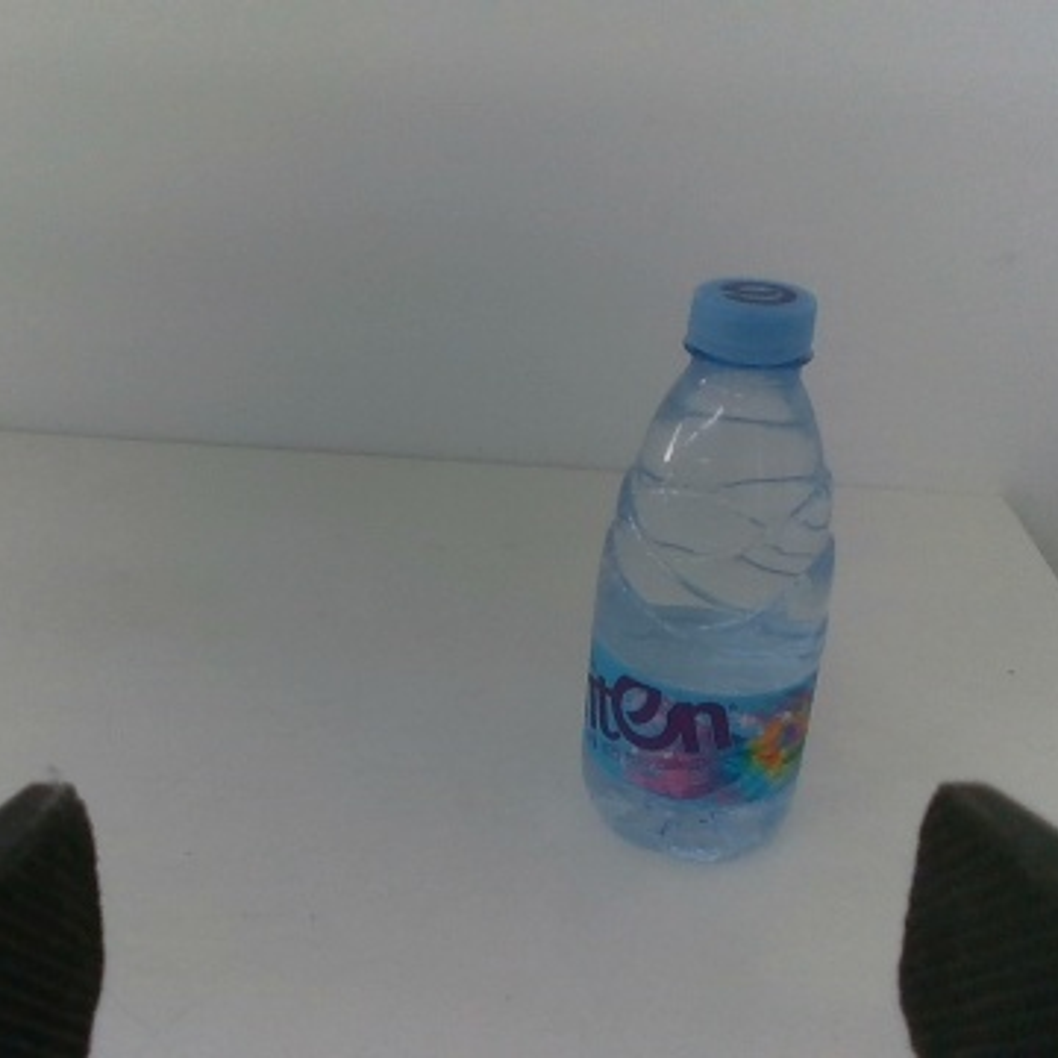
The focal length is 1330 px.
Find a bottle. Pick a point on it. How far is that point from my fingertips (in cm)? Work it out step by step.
Where the fingertips would meet: pixel (510, 880), depth: about 11.9 cm
Bottle: pixel (718, 542), depth: about 34.6 cm
Forward = object depth - fingertip depth = 34.6 - 11.9 = 22.7 cm
Right of the fingertips: about 6.7 cm
Down from the fingertips: about -2.8 cm
Total distance = sqrt(forward^2 + right^2 + down^2) = sqrt(22.7^2 + 6.7^2 + (-2.8)^2) = 23.8 cm
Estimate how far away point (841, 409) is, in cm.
62.8
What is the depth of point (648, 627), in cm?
35.9
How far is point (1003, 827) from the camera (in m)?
0.104
